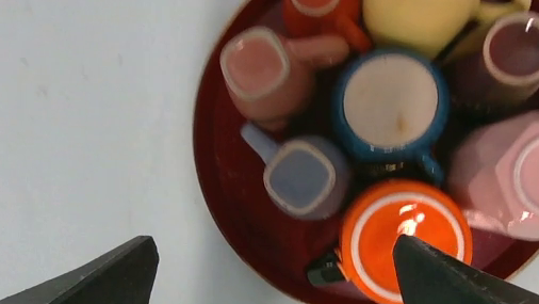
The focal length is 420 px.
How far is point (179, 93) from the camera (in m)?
0.377
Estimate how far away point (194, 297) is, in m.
0.383
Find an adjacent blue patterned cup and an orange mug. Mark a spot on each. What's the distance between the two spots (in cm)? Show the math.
Adjacent blue patterned cup: pixel (392, 98), depth ~ 27.9 cm
Orange mug: pixel (321, 2), depth ~ 29.3 cm
Gap across the image ~ 8.5 cm
Depth gap = 29.3 - 27.9 = 1.4 cm
Total distance = sqrt(gap across the image**2 + depth gap**2) = sqrt(8.5**2 + 1.4**2) = 8.6 cm
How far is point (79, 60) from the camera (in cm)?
39.4
